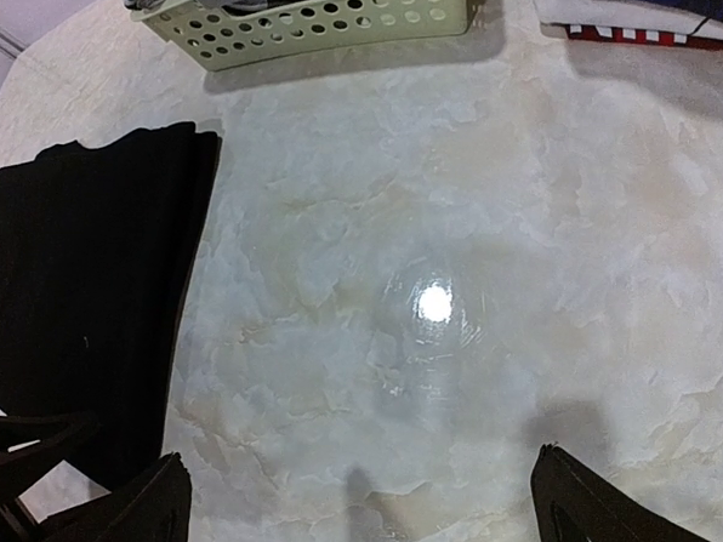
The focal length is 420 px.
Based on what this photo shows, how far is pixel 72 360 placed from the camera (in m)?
0.233

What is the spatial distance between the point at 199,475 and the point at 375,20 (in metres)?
0.281

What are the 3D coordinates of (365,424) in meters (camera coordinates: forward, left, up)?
(0.183, -0.002, -0.071)

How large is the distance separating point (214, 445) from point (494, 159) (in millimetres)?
211

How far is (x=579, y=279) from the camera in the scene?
16.8 centimetres

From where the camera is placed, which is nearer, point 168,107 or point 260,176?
point 260,176

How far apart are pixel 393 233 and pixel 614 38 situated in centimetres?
17.7

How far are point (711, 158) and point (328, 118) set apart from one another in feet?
0.712

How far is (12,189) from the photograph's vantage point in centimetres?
29.7

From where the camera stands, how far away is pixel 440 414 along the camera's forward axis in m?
0.174

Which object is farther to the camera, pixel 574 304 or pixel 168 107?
pixel 168 107

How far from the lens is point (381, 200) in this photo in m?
0.207

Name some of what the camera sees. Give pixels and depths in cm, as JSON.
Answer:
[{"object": "basket", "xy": [320, 16], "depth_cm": 21.0}]

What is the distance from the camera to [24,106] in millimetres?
417

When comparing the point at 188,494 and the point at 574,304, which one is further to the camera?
the point at 574,304

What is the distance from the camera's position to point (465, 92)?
20.7 cm

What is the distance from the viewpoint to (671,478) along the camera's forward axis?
13.2 centimetres

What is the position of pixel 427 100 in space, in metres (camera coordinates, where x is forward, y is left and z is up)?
(0.213, -0.037, 0.094)
